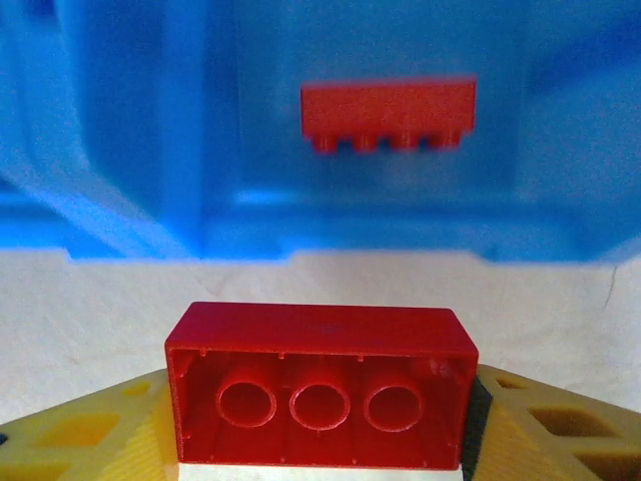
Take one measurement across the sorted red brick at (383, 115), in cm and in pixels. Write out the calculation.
Real size ≈ 6.3 cm
Edge pixels: (301, 119), (475, 112)
Apparent size = √((475 - 301)² + (119 - 112)²) = 174 px
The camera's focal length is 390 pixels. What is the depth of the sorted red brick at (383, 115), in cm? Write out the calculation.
Distance = focal length × real size / apparent size = 390 × 6.3 / 174 = 14.1 cm
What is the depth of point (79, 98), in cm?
8.1
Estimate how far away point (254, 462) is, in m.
0.086
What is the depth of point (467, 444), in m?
0.090
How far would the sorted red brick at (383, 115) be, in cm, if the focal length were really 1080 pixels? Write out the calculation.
Distance = focal length × real size / apparent size = 1080 × 6.3 / 174 = 39.1 cm
